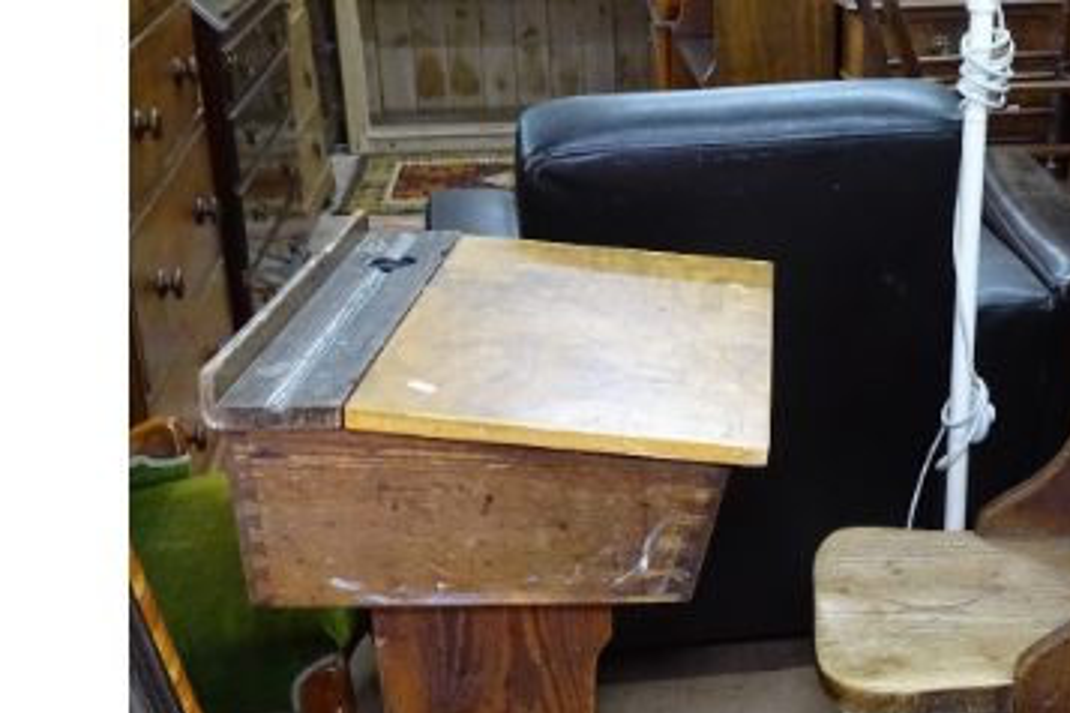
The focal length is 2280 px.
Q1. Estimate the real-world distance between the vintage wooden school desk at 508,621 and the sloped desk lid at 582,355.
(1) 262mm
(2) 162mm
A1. (1) 262mm

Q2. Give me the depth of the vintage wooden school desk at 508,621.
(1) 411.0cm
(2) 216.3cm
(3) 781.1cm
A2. (2) 216.3cm

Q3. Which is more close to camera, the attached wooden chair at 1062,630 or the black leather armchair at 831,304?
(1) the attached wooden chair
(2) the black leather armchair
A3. (1) the attached wooden chair

